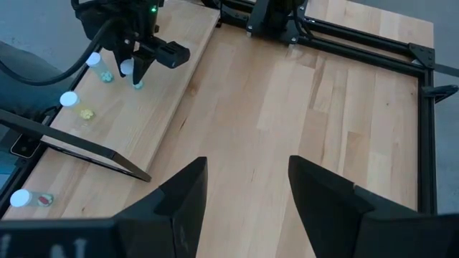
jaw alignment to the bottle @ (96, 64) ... 24.1 centimetres to the left, 1.9 centimetres up
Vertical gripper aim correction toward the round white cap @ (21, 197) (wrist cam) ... down
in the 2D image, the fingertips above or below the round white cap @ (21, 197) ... above
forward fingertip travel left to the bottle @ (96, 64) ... 31.7 centimetres
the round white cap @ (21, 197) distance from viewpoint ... 35.5 centimetres
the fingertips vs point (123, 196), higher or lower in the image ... higher
